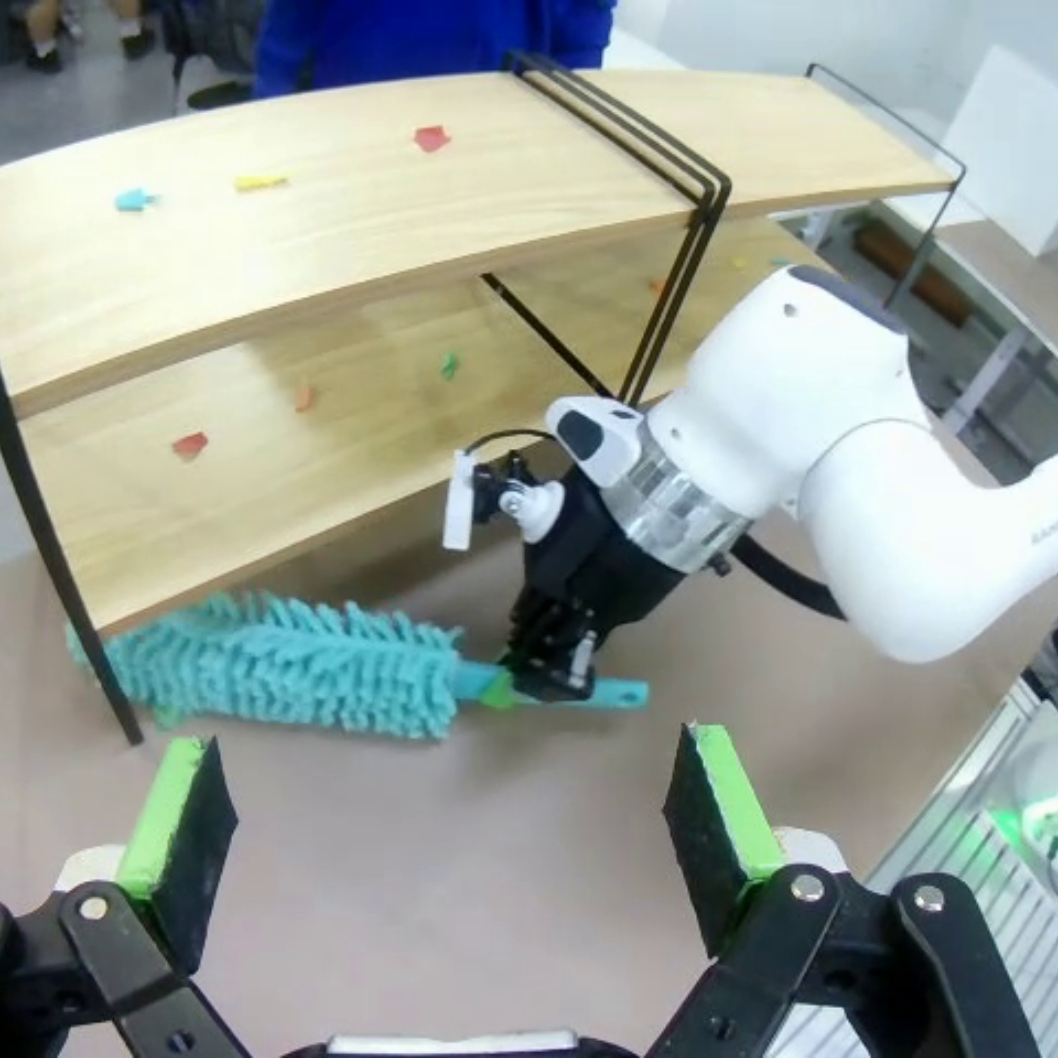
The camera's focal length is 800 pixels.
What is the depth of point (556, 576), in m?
0.455
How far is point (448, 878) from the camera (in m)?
0.528
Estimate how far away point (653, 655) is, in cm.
66.1
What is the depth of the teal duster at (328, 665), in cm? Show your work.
Actual span: about 8.6 cm
Edge pixels: (325, 726), (332, 607)
Apparent span = sqrt((332 - 325)^2 + (726 - 607)^2) = 119 px
Distance = focal length * actual span / apparent span = 800 * 8.6 / 119 = 57.8 cm
